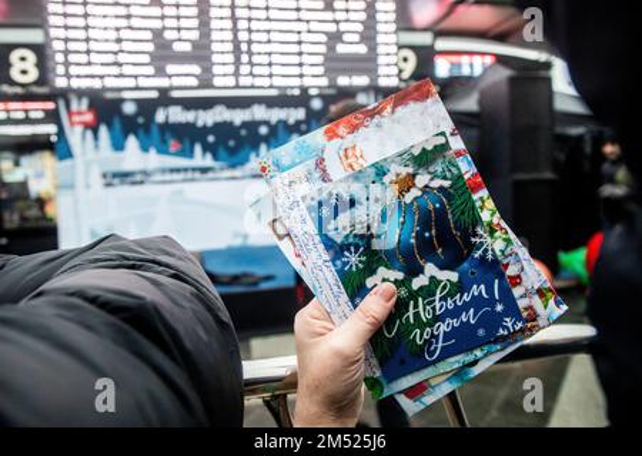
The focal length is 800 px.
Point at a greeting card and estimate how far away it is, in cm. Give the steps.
Location: (407, 241)
Edge pixels: (327, 127), (490, 364)
Size in pixels = √((490 − 327)² + (364 − 127)²) = 288 px
True size ≈ 19.0 cm
Depth = focal length × true size ÷ size in pixels = 800 × 19.0 ÷ 288 = 52.8 cm
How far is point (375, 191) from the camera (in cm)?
52.4
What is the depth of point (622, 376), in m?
0.404
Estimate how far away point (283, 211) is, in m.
0.525
